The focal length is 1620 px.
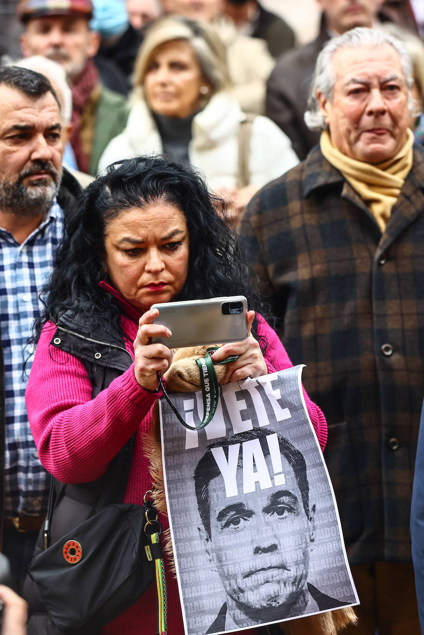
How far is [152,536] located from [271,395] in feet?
1.58

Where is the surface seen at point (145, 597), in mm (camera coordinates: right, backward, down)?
(-174, -4258, 736)

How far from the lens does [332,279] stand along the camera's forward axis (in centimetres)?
641

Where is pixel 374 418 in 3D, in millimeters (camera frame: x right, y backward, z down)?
(632, -6320, 394)

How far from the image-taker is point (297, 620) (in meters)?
4.29

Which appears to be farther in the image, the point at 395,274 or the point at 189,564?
the point at 395,274

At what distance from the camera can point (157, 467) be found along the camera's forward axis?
4133 millimetres

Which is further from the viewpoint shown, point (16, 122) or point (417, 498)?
point (16, 122)

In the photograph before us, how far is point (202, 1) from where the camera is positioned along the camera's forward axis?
11.2 m

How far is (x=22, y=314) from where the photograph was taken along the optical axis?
564 cm

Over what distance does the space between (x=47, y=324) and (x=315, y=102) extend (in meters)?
2.99

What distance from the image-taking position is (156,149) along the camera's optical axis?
841 centimetres

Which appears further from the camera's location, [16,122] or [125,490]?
[16,122]

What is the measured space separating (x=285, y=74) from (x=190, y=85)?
32.9 inches

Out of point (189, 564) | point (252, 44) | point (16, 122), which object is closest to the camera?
point (189, 564)

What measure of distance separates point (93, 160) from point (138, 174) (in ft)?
15.1

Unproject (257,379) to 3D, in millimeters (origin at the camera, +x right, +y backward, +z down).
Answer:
(119, -4246, 162)

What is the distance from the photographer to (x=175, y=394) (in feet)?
13.7

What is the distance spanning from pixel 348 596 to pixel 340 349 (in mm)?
2406

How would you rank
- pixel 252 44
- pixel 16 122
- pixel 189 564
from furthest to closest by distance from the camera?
pixel 252 44 → pixel 16 122 → pixel 189 564

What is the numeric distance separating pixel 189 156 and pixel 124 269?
416cm

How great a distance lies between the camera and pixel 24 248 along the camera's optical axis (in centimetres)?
581

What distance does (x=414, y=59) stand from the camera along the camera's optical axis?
29.3 feet
